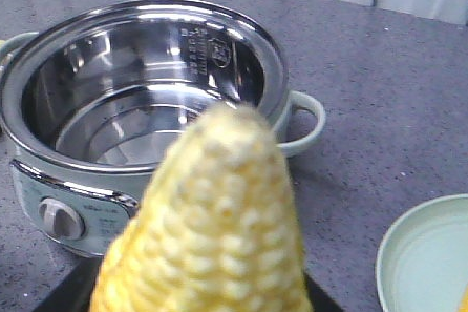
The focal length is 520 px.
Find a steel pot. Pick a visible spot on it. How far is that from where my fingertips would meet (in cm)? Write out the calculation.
Where the fingertips would meet: pixel (191, 295), depth ≈ 12.0 cm
Steel pot: pixel (98, 90), depth ≈ 53.0 cm
Ahead = object depth - fingertip depth = 53.0 - 12.0 = 41.0 cm
Right of the fingertips ≈ -9.5 cm
Down from the fingertips ≈ -10.6 cm
Distance = √(ahead² + right² + down²) = √(41.0² + (-9.5)² + (-10.6)²) = 43.4 cm
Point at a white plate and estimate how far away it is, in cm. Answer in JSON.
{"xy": [431, 251], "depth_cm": 44.8}
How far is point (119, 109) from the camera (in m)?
0.544
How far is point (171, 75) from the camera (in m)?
0.539
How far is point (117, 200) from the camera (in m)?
0.370
